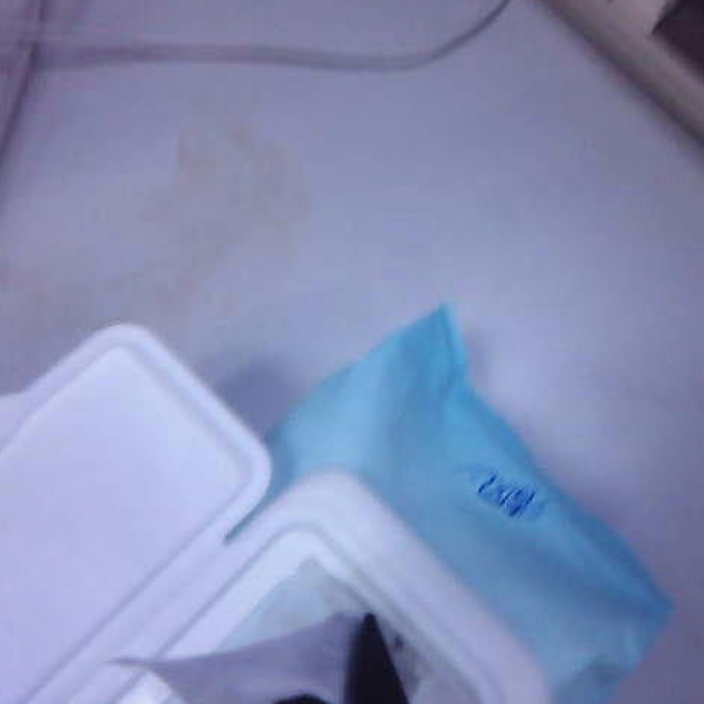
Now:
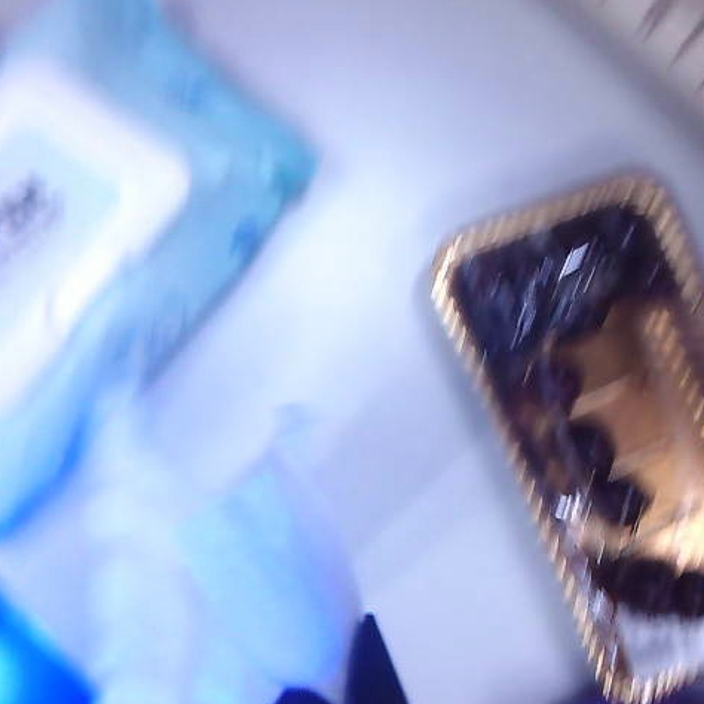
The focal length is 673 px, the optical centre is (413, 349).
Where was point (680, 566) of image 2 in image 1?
out of view
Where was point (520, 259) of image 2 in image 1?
out of view
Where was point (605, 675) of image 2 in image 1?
out of view
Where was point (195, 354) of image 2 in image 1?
out of view
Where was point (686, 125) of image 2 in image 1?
out of view
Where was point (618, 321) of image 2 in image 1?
out of view
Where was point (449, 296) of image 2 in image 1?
out of view
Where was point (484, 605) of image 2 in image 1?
out of view
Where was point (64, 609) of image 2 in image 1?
out of view
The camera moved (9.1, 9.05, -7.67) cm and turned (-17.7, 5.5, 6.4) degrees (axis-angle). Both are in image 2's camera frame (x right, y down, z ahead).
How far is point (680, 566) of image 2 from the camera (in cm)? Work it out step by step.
In image 1: out of view, so can't triangulate
Estimated depth ≈ 32.2 cm
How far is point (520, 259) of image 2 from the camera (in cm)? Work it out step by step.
In image 1: out of view, so can't triangulate
Estimated depth ≈ 31.0 cm
